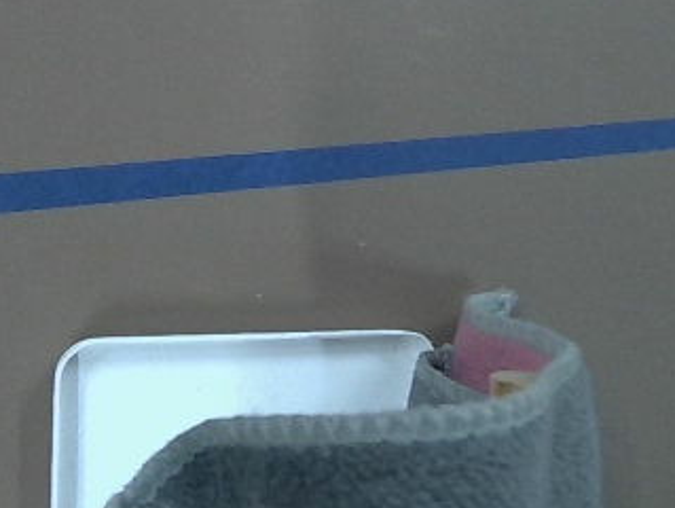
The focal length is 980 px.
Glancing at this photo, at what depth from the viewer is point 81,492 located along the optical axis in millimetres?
256

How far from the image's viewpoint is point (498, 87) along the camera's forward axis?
0.297m

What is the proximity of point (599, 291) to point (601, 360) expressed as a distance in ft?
0.073

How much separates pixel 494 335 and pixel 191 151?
0.318 feet

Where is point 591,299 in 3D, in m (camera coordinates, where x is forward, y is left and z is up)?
(0.311, -0.080, -0.014)

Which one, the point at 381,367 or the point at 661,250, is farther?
the point at 661,250

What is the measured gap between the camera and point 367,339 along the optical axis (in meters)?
0.282

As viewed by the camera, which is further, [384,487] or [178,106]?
[178,106]

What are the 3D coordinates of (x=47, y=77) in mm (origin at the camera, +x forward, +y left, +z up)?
(251, 74, 45)

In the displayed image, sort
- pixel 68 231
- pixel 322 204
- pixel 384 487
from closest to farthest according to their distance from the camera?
pixel 384 487, pixel 68 231, pixel 322 204

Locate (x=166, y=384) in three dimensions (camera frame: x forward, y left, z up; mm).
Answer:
(263, 45, -34)

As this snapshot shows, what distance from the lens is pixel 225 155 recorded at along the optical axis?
26.8 cm

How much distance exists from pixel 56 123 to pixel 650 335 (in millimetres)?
196

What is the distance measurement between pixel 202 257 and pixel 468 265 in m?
0.081

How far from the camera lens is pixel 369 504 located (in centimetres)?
16.1

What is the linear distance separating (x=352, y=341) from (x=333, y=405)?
1.9cm

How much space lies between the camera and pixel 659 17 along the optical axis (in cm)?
31.8

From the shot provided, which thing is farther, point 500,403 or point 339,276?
point 339,276

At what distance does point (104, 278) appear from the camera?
0.258m

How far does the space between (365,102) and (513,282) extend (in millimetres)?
72

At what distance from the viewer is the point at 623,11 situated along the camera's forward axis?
1.027ft

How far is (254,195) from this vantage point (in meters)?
0.271

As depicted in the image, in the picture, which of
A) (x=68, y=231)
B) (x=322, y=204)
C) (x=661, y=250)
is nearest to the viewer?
(x=68, y=231)
